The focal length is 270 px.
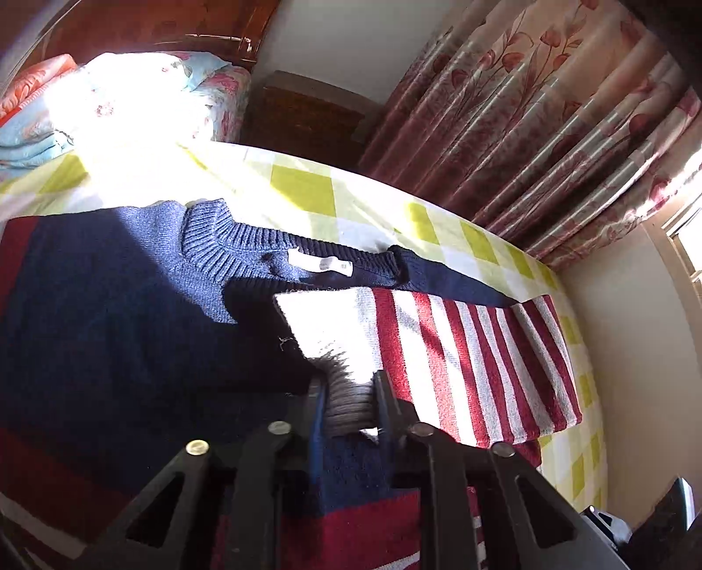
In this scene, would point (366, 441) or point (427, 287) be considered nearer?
point (366, 441)

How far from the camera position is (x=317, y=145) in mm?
1081

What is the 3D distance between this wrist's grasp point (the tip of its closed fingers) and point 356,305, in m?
0.044

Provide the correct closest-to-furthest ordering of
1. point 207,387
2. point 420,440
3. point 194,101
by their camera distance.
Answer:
point 420,440 < point 207,387 < point 194,101

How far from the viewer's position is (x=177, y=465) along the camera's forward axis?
54 millimetres

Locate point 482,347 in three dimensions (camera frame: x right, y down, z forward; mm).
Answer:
(107, 34, 197)

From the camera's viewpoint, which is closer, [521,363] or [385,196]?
[521,363]

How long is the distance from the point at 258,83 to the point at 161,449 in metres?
1.475

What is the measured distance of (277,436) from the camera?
7.1 centimetres

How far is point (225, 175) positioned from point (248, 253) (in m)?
0.089

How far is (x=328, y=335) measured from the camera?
126mm

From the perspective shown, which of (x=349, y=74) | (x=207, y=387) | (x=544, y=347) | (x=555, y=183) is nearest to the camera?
(x=207, y=387)

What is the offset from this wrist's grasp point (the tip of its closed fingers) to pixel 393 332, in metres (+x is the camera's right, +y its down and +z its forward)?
(0.028, -0.018, 0.035)

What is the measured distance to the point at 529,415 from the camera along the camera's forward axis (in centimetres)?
17.1

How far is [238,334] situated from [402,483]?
102 mm

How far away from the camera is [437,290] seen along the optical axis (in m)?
0.209

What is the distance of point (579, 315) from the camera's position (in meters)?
0.411

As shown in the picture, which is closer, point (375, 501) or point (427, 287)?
point (375, 501)

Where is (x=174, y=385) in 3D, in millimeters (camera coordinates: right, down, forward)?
(-81, 37, 102)

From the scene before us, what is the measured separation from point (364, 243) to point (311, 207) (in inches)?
2.03

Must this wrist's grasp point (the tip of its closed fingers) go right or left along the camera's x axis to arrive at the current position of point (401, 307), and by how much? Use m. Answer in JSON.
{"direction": "right", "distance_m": 0.035}

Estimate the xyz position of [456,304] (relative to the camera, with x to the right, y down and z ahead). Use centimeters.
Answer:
(8.8, -0.1, 20.9)

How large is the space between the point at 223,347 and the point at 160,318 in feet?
0.122

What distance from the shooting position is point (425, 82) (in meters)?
0.843

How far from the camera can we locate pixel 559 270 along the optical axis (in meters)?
0.439

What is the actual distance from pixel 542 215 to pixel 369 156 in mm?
1035

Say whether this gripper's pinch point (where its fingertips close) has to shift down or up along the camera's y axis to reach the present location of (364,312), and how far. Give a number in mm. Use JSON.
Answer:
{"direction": "up", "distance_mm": 30}
